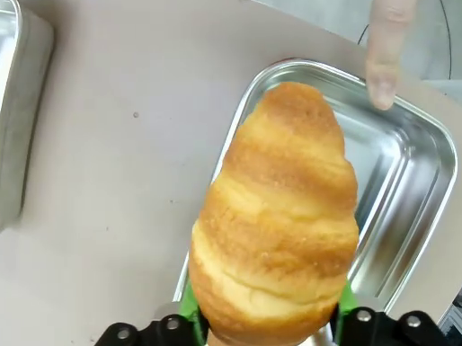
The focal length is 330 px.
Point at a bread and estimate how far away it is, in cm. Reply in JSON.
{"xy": [275, 231], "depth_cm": 9.5}
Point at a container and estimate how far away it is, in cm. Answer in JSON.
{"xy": [8, 42], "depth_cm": 18.2}
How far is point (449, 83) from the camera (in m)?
0.752
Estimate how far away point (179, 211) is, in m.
0.219
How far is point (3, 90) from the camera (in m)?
0.141
